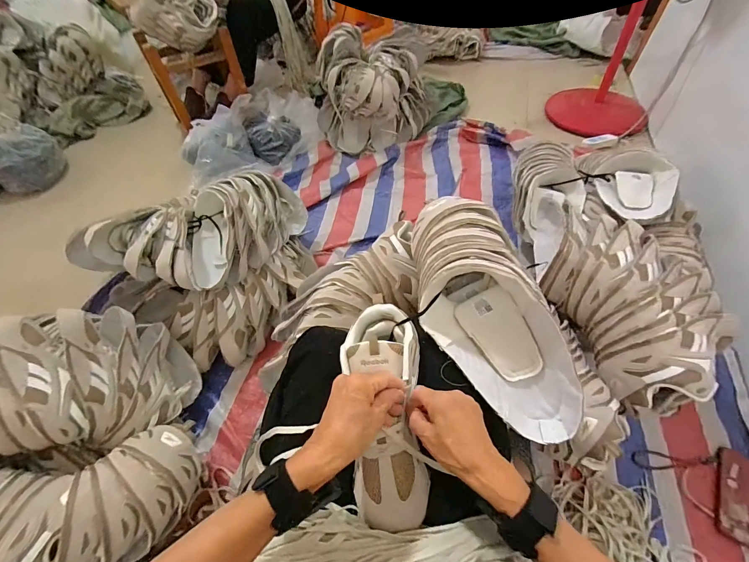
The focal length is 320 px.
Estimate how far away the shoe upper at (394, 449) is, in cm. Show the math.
Edges: (377, 304), (400, 531)
Physical span ≈ 28.7 cm
Span in the image = √((400 - 377)² + (531 - 304)²) = 228 px
Distance = focal length · physical span / span in the image = 320 · 28.7 / 228 = 40.3 cm
